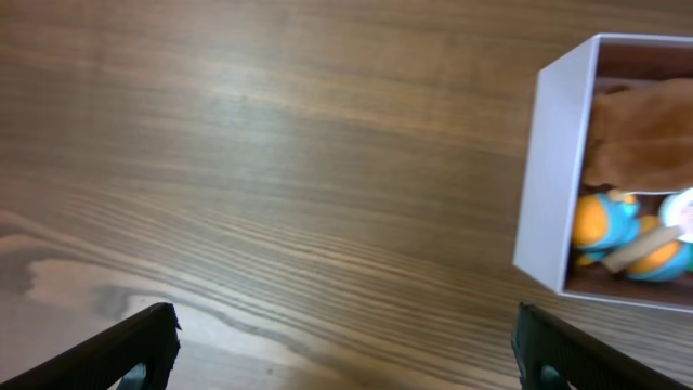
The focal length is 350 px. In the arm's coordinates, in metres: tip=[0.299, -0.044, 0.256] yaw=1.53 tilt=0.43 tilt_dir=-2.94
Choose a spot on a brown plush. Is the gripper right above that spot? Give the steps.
Brown plush: at (639, 147)
Spot straight below the gripper: (375, 219)
Gap right in the image ≈ 0.202 m
Gap up in the image ≈ 0.067 m
Image right, in the arm's axes = (cos(yaw), sin(yaw)) = (cos(1.53), sin(1.53)) = (0.041, 0.999)
Image up, in the arm's axes = (-sin(yaw), cos(yaw)) = (-0.999, 0.041)
Move = gap right · image right + gap up · image up = 0.202 · (0.041, 0.999) + 0.067 · (-0.999, 0.041) = (-0.059, 0.205) m
New position = tip + move = (0.299, -0.044) + (-0.059, 0.205) = (0.240, 0.161) m
Length of the move = √((-0.059)² + 0.205²) = 0.213 m
Lined up (within 0.02 m)? 0.213 ≥ 0.02, so no
